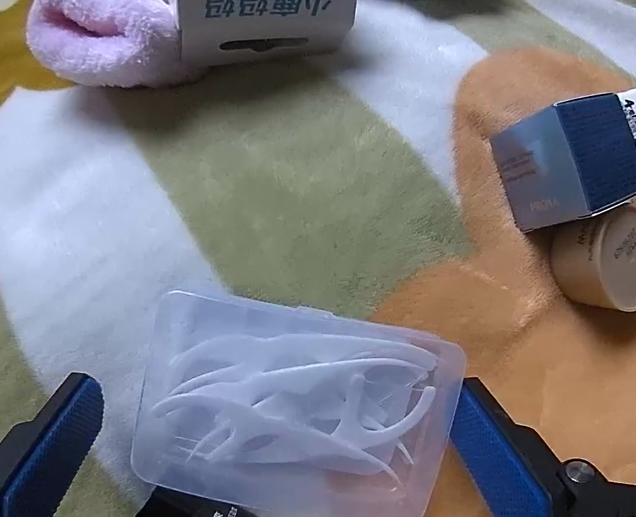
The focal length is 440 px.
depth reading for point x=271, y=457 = 10.8 cm
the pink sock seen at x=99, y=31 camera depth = 12.7 cm
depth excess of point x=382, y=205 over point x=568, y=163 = 2.3 cm
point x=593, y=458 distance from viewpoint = 10.8 cm
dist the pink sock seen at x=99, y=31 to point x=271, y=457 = 15.2 cm
